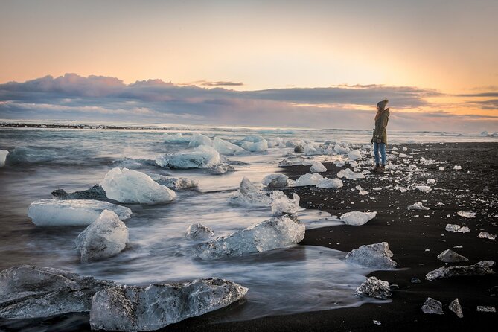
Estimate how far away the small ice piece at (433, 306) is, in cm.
212.7
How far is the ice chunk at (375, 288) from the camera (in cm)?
241.2
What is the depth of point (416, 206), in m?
5.068
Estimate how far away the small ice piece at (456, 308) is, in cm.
209.6
